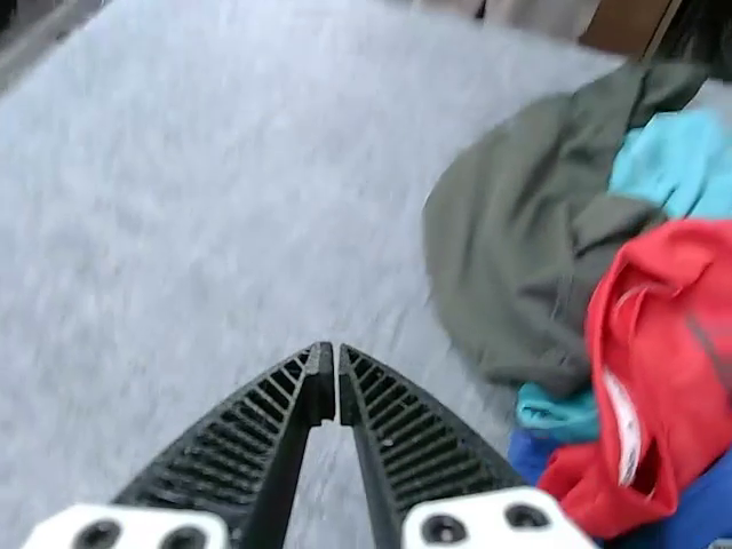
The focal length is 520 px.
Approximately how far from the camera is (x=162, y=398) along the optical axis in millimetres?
323

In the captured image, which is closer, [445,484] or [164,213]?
[445,484]

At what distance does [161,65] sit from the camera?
1.543 feet

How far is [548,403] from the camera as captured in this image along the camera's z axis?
0.276 metres

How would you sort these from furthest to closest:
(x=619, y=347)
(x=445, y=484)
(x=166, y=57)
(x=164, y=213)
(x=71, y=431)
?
(x=166, y=57) → (x=164, y=213) → (x=71, y=431) → (x=619, y=347) → (x=445, y=484)

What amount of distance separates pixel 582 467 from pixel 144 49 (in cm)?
48.4

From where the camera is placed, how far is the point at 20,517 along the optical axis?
301mm

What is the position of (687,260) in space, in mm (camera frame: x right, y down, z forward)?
(147, -4, 228)

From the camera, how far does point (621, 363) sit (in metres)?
0.224

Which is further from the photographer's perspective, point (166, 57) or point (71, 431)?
point (166, 57)

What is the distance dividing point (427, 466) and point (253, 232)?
304 mm

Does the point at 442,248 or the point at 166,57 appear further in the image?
the point at 166,57

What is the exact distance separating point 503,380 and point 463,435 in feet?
0.722

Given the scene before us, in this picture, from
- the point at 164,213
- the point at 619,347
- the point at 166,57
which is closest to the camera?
the point at 619,347

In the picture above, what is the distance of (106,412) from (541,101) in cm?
37.1

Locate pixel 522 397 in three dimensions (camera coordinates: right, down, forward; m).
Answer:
(0.093, 0.070, 0.284)

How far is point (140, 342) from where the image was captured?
1.125 ft

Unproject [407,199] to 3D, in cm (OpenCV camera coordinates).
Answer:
(4.0, -4.9, 37.3)

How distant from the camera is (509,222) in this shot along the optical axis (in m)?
0.342

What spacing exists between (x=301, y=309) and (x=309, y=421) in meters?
0.221

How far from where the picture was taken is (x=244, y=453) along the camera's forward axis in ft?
0.301

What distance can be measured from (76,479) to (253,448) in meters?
0.273

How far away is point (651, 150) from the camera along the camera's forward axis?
360 millimetres
